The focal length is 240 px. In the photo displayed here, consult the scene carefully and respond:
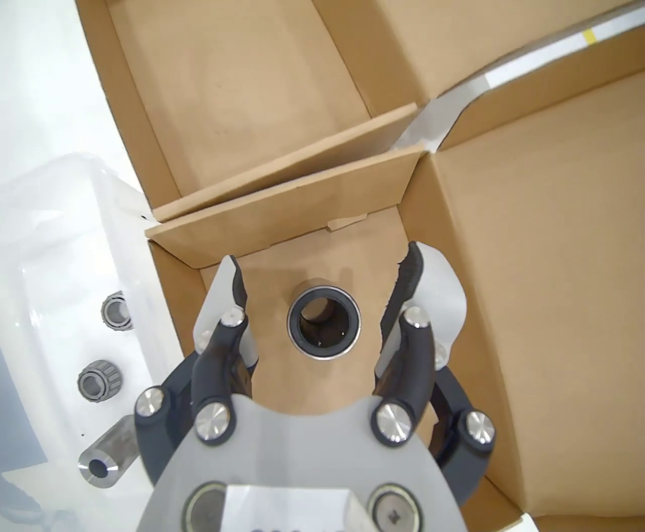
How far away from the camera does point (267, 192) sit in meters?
0.16

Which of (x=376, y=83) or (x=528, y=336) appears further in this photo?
(x=376, y=83)

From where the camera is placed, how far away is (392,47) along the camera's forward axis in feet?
0.57

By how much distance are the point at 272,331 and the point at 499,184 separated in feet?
0.70

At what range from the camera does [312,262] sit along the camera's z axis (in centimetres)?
23.0

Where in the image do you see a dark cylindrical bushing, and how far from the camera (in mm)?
(324,322), 220 mm

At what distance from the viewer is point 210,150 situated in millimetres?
228

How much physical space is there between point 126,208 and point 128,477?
0.28 metres

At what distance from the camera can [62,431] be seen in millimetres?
220

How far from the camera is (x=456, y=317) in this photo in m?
0.09

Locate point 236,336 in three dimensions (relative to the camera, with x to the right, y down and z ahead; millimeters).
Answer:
(-28, 28, 83)

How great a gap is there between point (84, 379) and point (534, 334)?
37.0cm

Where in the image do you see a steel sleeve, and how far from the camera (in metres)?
(106, 453), 0.175 metres

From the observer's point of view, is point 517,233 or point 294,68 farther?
point 294,68

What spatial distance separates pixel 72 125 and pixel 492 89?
36.2 centimetres

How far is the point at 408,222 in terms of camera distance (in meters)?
0.22

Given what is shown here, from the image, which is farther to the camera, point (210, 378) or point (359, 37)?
point (359, 37)

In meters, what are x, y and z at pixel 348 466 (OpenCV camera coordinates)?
(0.007, 0.046, 0.050)

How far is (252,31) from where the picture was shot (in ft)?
0.75
